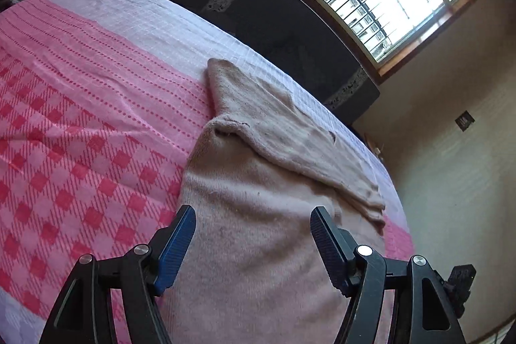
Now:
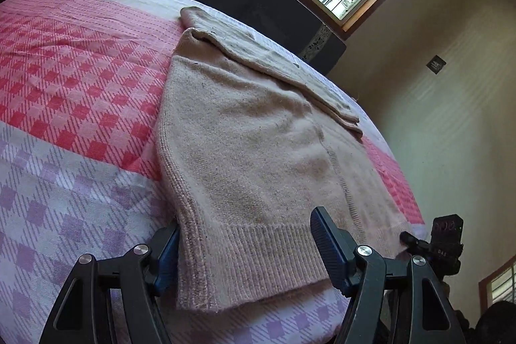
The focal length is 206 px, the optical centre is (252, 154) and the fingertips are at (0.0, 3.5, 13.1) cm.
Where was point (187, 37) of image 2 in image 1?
[209, 138]
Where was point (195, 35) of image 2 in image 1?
[220, 131]
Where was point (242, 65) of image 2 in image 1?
[275, 166]
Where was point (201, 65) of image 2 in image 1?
[222, 192]
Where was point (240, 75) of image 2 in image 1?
[270, 187]
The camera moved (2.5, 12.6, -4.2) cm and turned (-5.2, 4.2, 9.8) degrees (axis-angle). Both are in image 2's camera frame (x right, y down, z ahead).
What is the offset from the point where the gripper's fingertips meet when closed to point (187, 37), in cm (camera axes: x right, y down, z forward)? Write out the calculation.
In image 1: (209, 138)
Lens distortion: too large to triangulate
Depth by eye ≈ 21.7 cm
Right of the camera ≈ -8.0 cm
Down from the camera ≈ -14.5 cm
From the fingertips = (right, down, depth) - fingertips = (-8.0, -14.5, 21.7) - (0.0, 3.5, 13.1) = (-8.0, -18.0, 8.6) cm
Between the fingers? no
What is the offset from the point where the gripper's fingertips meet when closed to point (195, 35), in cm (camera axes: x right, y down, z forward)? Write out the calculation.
In image 1: (220, 131)
Lens distortion: too large to triangulate
Depth by eye ≈ 23.2 cm
Right of the camera ≈ -7.5 cm
Down from the camera ≈ -15.7 cm
From the fingertips = (right, down, depth) - fingertips = (-7.5, -15.7, 23.2) - (0.0, 3.5, 13.1) = (-7.5, -19.2, 10.1) cm
Between the fingers? no
